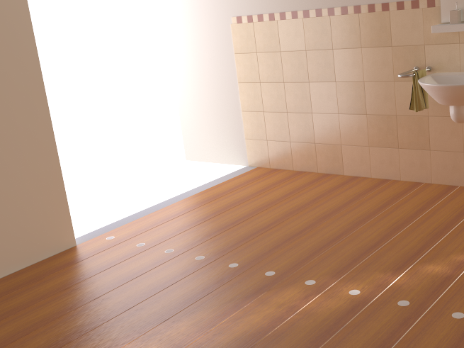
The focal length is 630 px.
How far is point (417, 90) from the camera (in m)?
4.498
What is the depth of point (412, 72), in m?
4.527
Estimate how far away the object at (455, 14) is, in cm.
434.6
